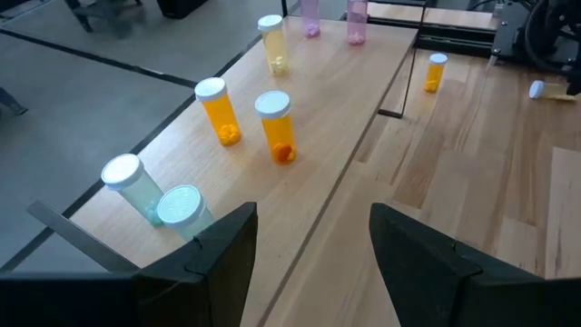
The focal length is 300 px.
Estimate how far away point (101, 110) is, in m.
2.077
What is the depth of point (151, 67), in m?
2.370
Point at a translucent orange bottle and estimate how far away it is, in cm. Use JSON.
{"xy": [211, 91], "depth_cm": 24.2}
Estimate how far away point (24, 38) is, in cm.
313.4
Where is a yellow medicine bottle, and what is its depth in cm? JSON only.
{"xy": [273, 103], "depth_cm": 22.0}
